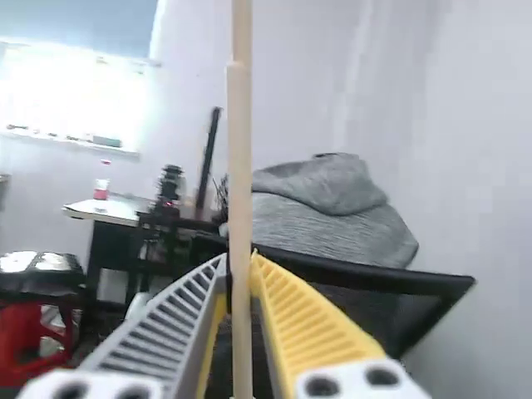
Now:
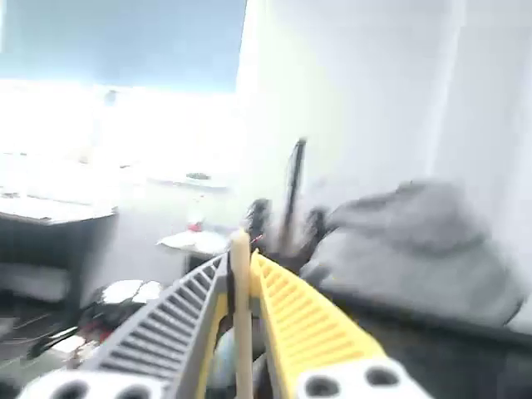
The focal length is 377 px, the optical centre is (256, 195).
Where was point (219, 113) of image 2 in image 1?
[126, 70]
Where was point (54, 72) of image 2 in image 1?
out of view
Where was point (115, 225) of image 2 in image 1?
[6, 193]
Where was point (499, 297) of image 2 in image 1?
[397, 250]
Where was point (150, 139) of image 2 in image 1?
[45, 95]
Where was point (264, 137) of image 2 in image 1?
[178, 99]
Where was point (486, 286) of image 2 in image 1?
[386, 240]
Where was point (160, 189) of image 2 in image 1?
[59, 153]
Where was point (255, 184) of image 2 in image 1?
[169, 149]
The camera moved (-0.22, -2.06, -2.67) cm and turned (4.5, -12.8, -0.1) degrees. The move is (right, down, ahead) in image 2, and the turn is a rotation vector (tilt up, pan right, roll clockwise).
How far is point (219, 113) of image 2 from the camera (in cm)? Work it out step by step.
Same point in image 1: (126, 70)
Lens distortion: small
Without the rotation = (126, 70) rotated by (-4.5, 12.8, 0.1) degrees = (217, 107)
Parallax in y = 107 - 113 = -6 px, too small to triangulate
Depth by eye ≈ 205.9 cm
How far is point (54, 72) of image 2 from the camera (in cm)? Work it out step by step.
Same point in image 1: out of view, so can't triangulate
Depth by eye ≈ 220.2 cm
